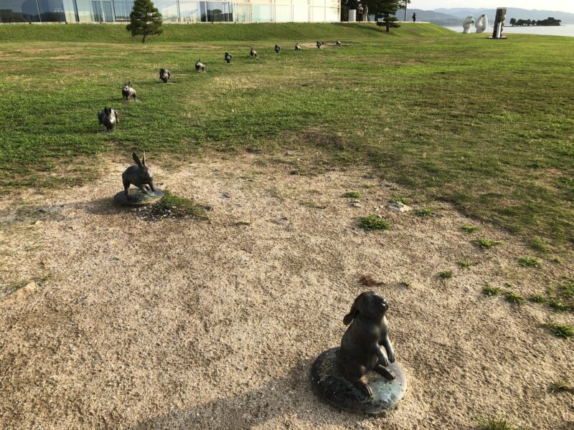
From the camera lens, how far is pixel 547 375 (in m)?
3.76

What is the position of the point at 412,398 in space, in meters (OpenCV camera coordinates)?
(1.06, 1.55, 3.56)

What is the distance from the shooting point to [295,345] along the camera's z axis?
4.13 meters

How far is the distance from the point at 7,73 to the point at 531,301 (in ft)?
75.5

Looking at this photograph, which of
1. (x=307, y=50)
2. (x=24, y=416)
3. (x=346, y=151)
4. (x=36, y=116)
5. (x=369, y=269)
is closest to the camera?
(x=24, y=416)

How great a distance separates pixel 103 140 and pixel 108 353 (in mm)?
7676

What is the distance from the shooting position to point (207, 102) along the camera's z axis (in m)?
14.8

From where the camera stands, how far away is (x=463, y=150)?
9742mm

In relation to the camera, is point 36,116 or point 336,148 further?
point 36,116

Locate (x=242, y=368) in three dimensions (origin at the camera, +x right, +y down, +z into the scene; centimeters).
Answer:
(-41, 140, 386)

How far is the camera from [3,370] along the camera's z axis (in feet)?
12.4

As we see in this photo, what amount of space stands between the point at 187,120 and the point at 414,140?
6389 mm

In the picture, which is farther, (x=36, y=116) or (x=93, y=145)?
(x=36, y=116)

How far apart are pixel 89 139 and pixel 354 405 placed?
950cm

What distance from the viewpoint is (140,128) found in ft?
37.3

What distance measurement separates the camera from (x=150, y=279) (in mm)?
5117

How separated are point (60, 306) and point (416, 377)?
12.3 feet

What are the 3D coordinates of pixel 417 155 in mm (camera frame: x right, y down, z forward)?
(2912, -1317, 9398)

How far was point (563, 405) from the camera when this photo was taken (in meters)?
3.47

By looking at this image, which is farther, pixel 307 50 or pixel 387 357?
pixel 307 50

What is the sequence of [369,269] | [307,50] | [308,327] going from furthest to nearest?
[307,50] → [369,269] → [308,327]

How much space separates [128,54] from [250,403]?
28.8 m

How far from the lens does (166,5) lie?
53.6 m
